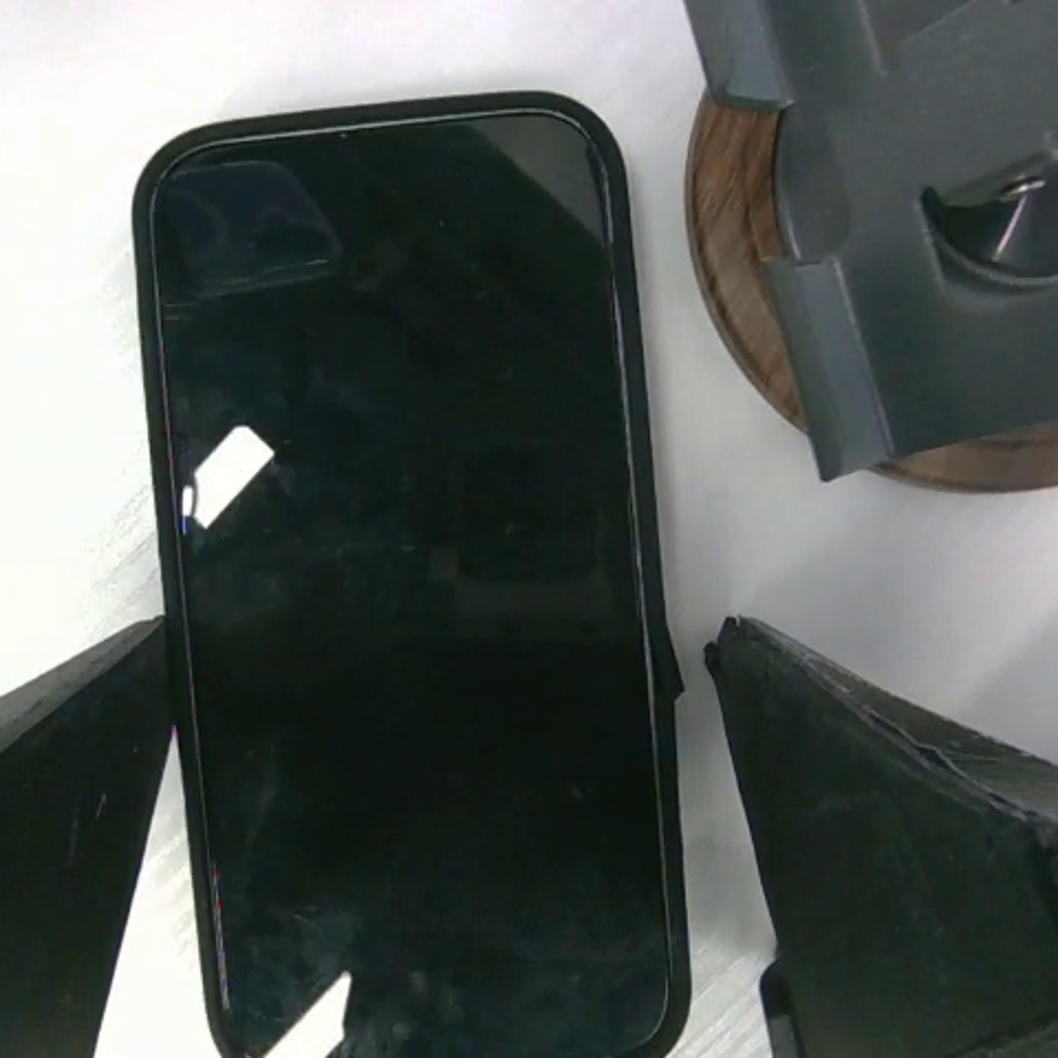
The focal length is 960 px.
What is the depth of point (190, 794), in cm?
15.3
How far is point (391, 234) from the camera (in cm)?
14.9
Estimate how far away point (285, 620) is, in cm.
15.1
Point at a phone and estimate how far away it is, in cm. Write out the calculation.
Position in the image: (424, 688)
Edges: (167, 610), (657, 568)
Span in pixels = √((657 − 167)² + (610 − 568)²) = 492 px
Actual span ≈ 7.8 cm
Distance from the camera = focal length × actual span / span in pixels = 960 × 7.8 / 492 = 15.2 cm
